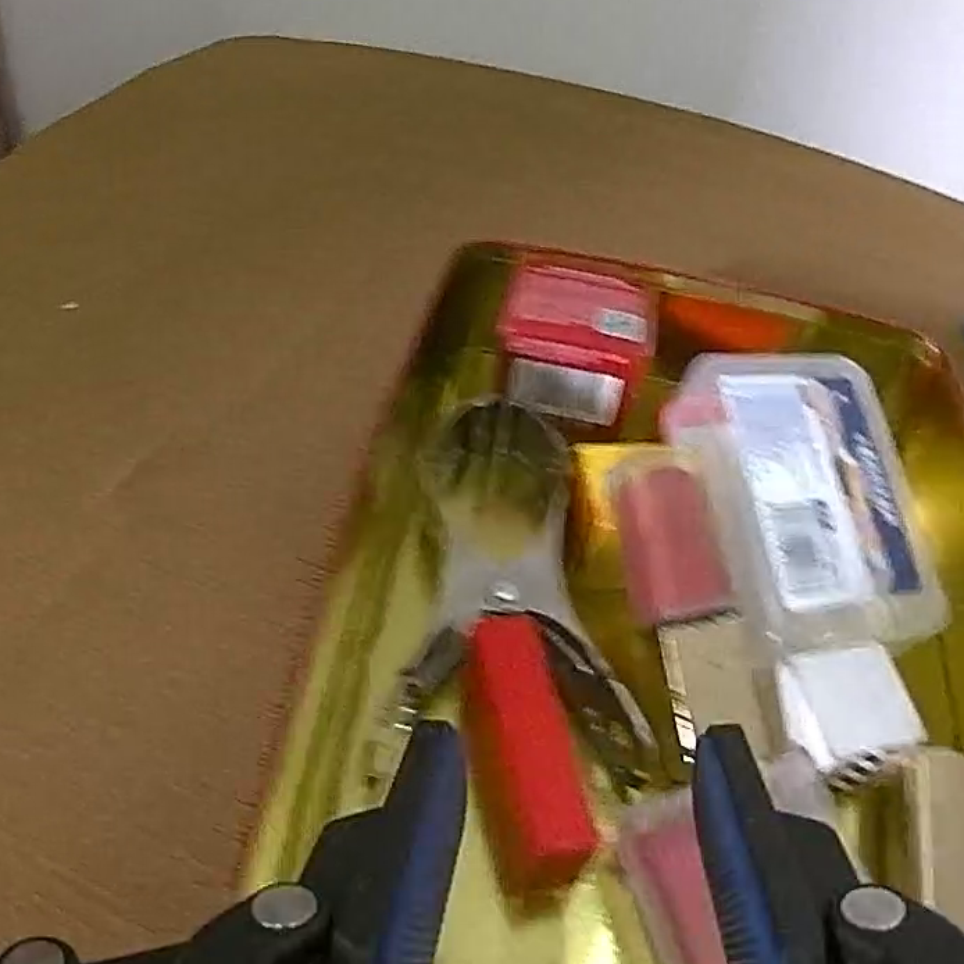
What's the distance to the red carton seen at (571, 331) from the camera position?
~27.5 centimetres

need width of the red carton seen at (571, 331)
~4.9 centimetres

